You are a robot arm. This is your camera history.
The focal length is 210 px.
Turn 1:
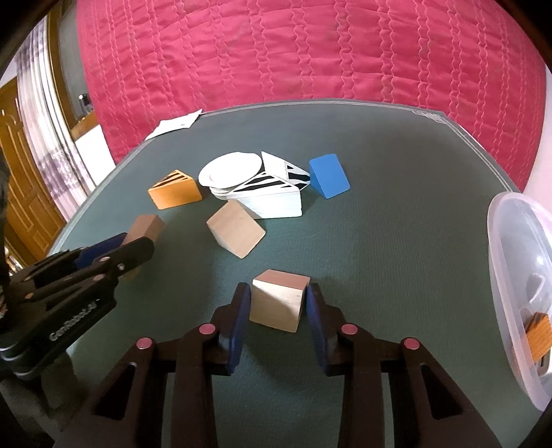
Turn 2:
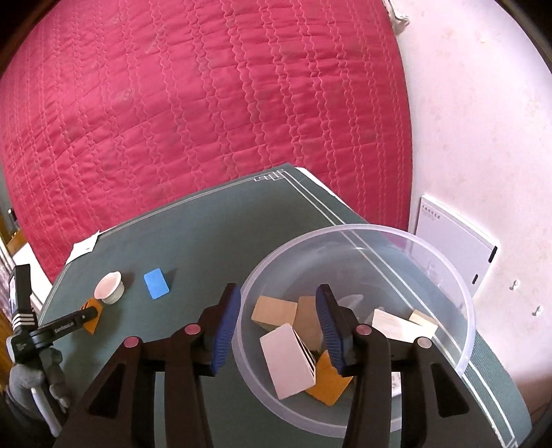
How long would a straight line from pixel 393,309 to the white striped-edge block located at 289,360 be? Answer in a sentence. That's roughly 116 millimeters.
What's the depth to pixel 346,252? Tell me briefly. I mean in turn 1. 148 millimeters.
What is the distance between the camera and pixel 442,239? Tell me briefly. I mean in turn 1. Roughly 139 millimeters from the viewpoint.
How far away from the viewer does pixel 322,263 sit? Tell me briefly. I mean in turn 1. 145 millimeters from the camera.
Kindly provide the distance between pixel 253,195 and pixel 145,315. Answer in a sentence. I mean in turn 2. They're about 326 millimeters apart.
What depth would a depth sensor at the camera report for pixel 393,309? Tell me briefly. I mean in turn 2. 180 millimeters.
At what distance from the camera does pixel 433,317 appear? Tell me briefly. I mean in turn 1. Roughly 102 millimeters from the viewpoint.
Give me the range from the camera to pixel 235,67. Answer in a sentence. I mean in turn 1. I'd say 407 millimeters.
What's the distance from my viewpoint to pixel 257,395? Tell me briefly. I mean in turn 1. About 92 millimeters.
